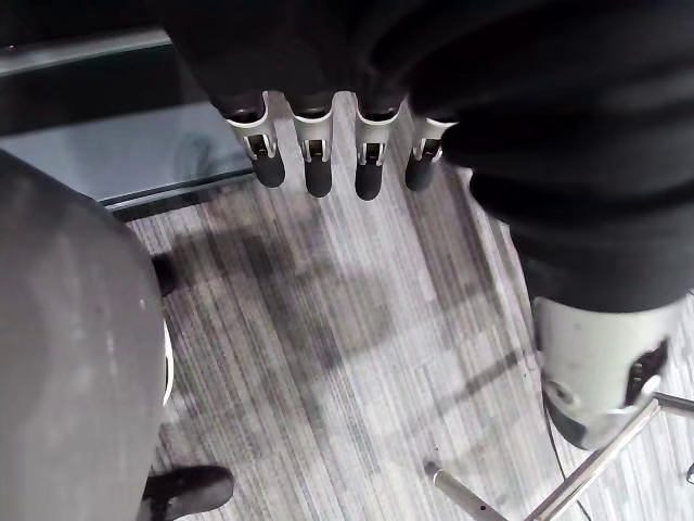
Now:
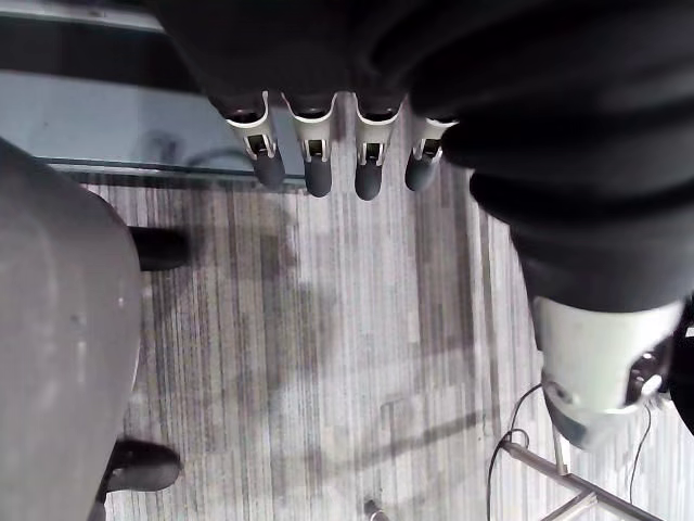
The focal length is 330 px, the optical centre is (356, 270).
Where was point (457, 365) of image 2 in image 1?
[482, 309]
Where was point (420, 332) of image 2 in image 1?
[434, 288]
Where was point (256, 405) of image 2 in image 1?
[289, 403]
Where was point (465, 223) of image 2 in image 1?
hidden
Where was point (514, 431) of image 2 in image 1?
hidden
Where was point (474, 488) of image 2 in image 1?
[531, 424]
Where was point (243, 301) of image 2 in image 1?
[245, 308]
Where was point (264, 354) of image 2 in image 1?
[282, 353]
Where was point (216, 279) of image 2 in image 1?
[212, 295]
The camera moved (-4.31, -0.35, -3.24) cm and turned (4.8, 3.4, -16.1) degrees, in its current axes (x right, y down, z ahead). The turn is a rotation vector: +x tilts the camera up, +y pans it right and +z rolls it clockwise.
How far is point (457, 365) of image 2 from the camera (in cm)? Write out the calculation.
Same point in image 1: (482, 309)
Lens distortion: small
Without the rotation = (482, 309) rotated by (-4.8, -3.4, 16.1) degrees = (443, 367)
Parallax in x = 443 - 457 = -14 px
Pixels from centre = 443 - 356 = 87 px
Depth = (focal length * move right - pixels from centre * move ahead) / parallax = (330 * (-4.31) - 87 * (-3.24)) / (-14) = (-1422.3 - (-281.88)) / (-14) = -1140.42 / (-14) = 81.5 cm
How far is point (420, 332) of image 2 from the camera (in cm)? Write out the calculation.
Same point in image 1: (434, 288)
Lens distortion: small
Without the rotation = (434, 288) rotated by (-4.8, -3.4, 16.1) degrees = (403, 333)
Parallax in x = 403 - 420 = -17 px
Pixels from centre = 403 - 356 = 47 px
Depth = (focal length * move right - pixels from centre * move ahead) / parallax = (330 * (-4.31) - 47 * (-3.24)) / (-17) = (-1422.3 - (-152.28)) / (-17) = -1270.02 / (-17) = 74.7 cm
